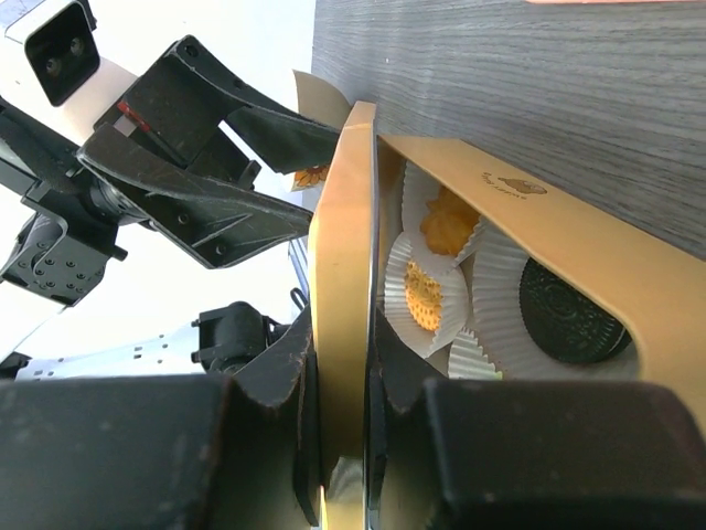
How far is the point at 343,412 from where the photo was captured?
9.3 cm

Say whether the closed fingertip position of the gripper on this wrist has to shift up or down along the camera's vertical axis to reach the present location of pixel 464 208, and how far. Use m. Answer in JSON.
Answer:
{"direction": "up", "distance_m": 0.045}

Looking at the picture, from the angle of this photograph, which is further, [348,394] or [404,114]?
[404,114]

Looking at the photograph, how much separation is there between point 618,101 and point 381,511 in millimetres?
152

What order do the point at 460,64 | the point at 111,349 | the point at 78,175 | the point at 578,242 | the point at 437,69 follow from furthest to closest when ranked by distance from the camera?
the point at 111,349 > the point at 78,175 > the point at 437,69 > the point at 460,64 > the point at 578,242

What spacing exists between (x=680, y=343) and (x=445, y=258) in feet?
0.442

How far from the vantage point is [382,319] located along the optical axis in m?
0.129

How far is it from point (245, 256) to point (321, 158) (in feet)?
0.259

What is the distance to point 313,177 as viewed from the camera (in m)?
0.408

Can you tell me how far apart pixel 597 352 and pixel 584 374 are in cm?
1.1

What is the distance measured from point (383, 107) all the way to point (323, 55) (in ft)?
0.751

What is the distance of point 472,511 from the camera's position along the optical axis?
1.14 inches

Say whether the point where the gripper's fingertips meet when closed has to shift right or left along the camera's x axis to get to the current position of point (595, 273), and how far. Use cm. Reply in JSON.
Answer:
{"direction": "right", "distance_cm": 6.3}

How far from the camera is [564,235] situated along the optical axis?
0.128 metres

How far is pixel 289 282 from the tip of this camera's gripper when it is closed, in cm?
69.7

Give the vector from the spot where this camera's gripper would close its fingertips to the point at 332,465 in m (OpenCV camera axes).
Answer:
(-0.002, 0.027, -0.054)

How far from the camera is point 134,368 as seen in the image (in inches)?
17.75

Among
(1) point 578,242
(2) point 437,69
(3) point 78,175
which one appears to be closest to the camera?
(1) point 578,242

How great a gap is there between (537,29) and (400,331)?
17.3cm

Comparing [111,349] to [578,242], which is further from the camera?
[111,349]

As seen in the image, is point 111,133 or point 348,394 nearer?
point 348,394

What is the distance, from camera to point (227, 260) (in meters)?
0.266

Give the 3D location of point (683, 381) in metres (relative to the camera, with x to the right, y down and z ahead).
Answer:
(0.071, 0.025, 0.092)

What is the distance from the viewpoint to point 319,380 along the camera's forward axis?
9.3cm

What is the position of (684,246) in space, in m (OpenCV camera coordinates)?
(0.100, -0.005, 0.130)

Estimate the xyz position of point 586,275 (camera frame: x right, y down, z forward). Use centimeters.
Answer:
(5.7, 0.3, 10.6)

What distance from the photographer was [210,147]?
0.913 ft
